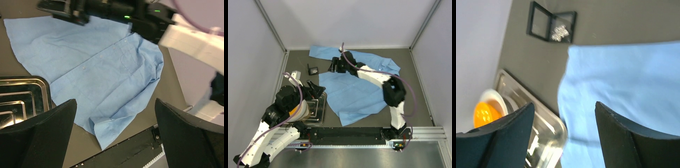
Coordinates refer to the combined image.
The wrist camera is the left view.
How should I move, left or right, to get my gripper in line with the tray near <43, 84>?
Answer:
left
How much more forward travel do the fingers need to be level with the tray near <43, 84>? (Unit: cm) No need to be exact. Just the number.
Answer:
16
